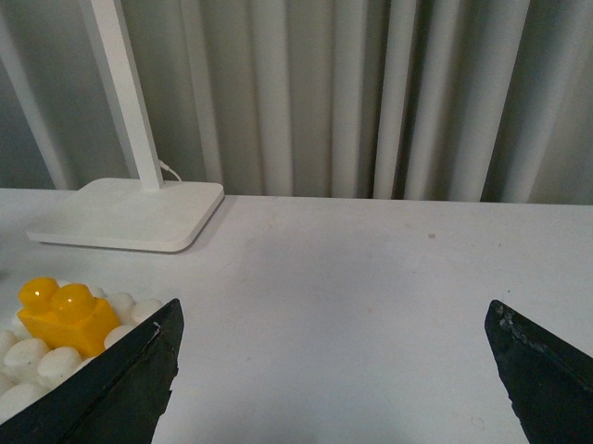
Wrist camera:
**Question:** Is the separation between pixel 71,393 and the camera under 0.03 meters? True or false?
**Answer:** false

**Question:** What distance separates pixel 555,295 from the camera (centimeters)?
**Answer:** 35.1 centimeters

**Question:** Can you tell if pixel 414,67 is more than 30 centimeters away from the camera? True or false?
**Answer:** true

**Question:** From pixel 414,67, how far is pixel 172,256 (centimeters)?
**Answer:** 37.9 centimeters

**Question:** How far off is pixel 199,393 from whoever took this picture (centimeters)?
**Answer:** 26.5 centimeters

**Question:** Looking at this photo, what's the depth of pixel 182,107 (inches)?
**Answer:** 21.8 inches

